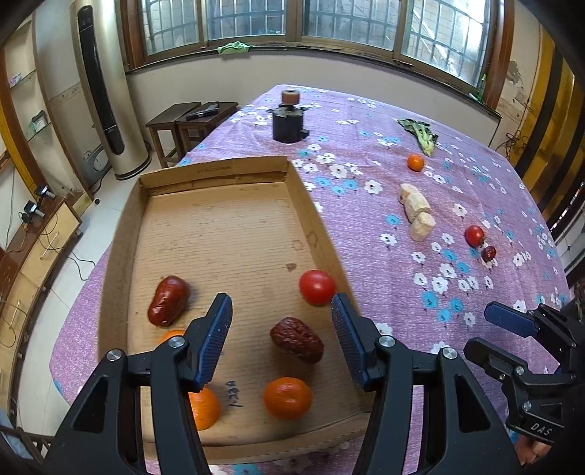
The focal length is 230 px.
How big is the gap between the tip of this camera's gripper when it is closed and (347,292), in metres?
0.070

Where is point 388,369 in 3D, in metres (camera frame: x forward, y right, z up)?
(0.061, 0.036, -0.044)

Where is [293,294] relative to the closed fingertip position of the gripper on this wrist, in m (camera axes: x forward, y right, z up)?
(0.072, 0.012, -0.015)

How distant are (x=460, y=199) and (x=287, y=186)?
308mm

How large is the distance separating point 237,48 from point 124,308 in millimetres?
1449

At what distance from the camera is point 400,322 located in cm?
18.7

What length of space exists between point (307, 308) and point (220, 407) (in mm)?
114

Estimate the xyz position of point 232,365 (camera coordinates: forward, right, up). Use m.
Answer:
(0.156, -0.038, -0.100)

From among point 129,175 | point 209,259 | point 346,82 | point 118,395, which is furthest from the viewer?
point 129,175

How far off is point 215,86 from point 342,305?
1629mm

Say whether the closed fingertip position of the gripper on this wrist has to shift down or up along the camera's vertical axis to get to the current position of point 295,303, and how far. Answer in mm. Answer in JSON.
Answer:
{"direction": "down", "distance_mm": 22}

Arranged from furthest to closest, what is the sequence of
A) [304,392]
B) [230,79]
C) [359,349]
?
[230,79], [304,392], [359,349]

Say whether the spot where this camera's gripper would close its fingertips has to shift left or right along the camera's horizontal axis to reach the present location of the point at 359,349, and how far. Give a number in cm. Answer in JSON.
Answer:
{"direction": "right", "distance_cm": 3.0}

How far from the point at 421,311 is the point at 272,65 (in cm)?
143.0

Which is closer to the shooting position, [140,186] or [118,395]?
[118,395]

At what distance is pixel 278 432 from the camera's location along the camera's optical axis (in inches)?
4.92

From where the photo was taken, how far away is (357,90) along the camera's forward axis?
3.466 ft

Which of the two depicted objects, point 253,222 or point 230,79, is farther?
point 230,79

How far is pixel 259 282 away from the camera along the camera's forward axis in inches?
8.12

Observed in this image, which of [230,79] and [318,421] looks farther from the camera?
[230,79]

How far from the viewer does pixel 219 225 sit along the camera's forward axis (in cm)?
24.6

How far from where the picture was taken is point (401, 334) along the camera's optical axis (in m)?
0.179

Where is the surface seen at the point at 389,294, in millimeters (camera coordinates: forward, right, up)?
(206, 110, -56)

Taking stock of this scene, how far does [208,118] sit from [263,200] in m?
1.143

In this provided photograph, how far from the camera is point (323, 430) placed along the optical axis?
0.125 meters

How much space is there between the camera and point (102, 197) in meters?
1.433

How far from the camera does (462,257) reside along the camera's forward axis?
23.3 centimetres
